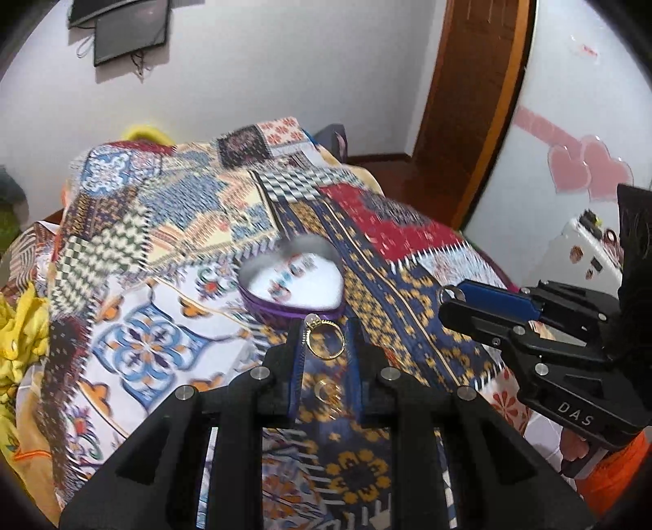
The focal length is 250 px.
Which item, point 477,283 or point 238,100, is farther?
point 238,100

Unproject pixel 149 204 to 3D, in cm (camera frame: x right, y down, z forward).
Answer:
(-26.1, -8.6, 29.4)

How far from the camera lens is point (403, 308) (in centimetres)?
22.7

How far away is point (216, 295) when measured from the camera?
0.235 m

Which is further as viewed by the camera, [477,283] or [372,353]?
[477,283]

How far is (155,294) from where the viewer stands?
0.215 m

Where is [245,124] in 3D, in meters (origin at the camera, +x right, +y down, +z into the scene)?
(-0.480, -0.807, 1.253)

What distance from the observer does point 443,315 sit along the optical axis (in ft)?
0.426

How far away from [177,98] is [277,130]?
2.639 ft

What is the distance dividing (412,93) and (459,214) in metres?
1.242

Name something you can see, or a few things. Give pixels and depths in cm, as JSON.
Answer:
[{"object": "patterned bedspread", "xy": [171, 228], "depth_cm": 27.1}]

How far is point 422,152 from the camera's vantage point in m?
1.907

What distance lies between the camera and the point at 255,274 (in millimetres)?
228

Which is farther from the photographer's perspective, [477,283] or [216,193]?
[216,193]

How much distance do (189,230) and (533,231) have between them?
3.946ft

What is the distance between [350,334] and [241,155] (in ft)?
2.213

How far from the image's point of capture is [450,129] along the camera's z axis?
1.569 m

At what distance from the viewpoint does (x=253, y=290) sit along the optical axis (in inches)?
8.47
